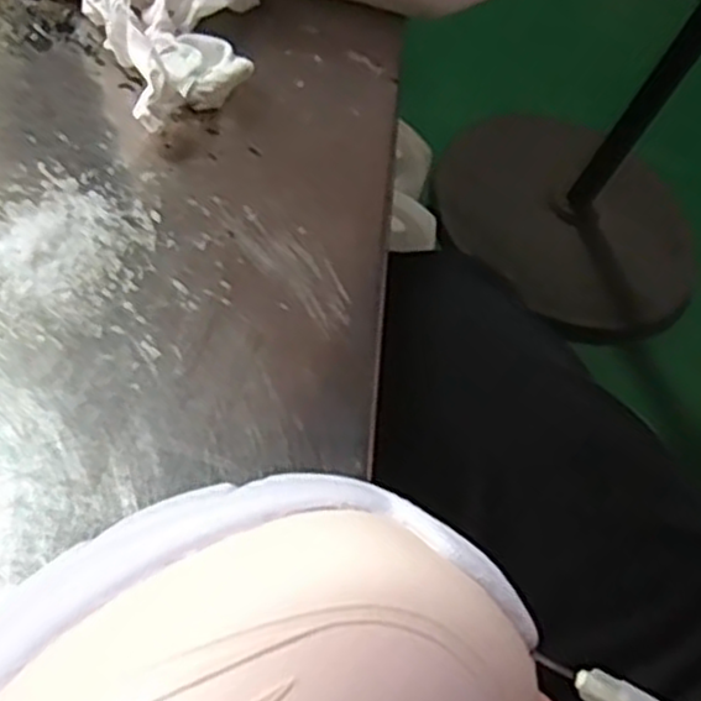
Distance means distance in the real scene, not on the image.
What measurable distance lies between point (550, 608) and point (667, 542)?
5.5 centimetres

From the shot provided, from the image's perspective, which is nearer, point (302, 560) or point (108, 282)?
point (302, 560)

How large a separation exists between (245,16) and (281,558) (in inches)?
12.47

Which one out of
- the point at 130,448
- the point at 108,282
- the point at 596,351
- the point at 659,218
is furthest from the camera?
the point at 659,218

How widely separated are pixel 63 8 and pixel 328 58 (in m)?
0.118

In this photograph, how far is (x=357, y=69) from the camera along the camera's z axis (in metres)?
0.384

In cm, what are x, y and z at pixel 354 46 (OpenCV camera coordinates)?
(0.2, -13.7, 39.3)

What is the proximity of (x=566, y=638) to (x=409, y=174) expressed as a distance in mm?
763

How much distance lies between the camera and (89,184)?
31.8cm

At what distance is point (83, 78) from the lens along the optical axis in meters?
0.348

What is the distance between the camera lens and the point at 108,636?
0.409 ft

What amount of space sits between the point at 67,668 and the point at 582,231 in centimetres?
129.8

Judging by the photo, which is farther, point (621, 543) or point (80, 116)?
point (621, 543)

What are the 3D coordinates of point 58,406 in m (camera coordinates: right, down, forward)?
(-0.091, 0.018, 0.271)

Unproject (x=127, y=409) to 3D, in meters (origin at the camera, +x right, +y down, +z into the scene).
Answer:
(-0.071, 0.019, 0.277)

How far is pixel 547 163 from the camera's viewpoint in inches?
53.85

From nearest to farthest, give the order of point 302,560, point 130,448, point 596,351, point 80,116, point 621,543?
point 302,560
point 130,448
point 80,116
point 621,543
point 596,351

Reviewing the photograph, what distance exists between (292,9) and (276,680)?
1.142 ft

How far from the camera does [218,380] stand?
0.955ft

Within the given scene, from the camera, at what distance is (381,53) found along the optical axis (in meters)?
0.395

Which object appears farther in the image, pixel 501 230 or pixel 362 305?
pixel 501 230

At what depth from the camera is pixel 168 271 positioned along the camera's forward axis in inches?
12.11

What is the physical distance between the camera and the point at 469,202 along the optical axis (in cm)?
131.8
